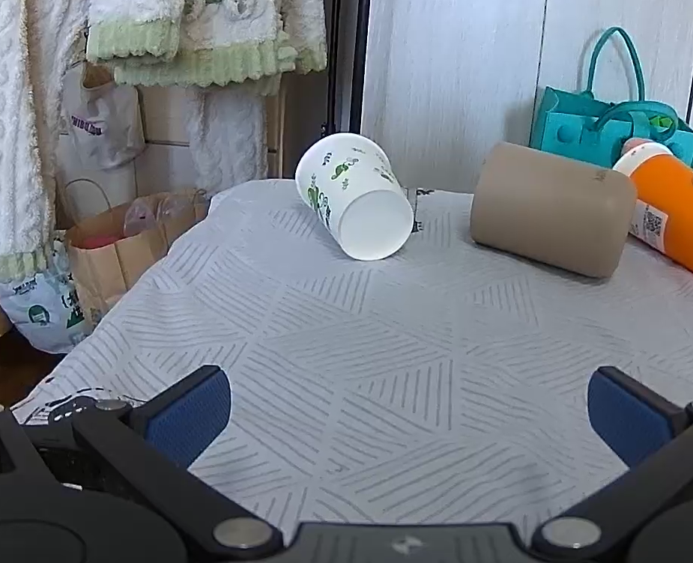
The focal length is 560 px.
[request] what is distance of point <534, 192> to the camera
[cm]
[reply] 35.3 centimeters, roughly.
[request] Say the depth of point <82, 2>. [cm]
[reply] Close to 75.0 centimeters.
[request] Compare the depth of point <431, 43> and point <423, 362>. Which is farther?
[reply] Point <431, 43> is the farther one.
